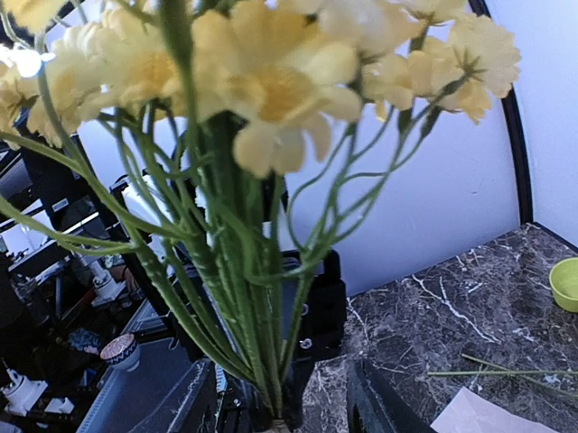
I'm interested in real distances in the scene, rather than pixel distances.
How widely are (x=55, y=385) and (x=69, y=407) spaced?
0.170 m

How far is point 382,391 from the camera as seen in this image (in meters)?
0.069

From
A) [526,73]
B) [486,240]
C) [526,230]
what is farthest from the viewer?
[486,240]

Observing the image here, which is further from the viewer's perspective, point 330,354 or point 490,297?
point 490,297

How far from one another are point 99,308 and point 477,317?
1423 millimetres

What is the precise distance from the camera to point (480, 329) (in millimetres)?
432

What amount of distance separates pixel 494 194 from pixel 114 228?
96.8 centimetres

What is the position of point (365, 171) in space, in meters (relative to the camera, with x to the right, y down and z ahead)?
(0.182, -0.098, 0.646)

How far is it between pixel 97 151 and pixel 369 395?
2.744 feet

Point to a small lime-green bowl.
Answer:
(567, 281)

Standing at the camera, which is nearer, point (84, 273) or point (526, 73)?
point (526, 73)

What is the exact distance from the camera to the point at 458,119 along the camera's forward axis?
23.60 inches

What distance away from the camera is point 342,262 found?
717mm

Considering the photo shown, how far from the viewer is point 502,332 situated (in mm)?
402

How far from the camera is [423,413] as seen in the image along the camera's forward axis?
352mm

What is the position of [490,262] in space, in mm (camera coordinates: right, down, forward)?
(461, 98, 568)

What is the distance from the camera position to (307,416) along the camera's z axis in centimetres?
43.2

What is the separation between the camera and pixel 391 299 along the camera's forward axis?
0.619m
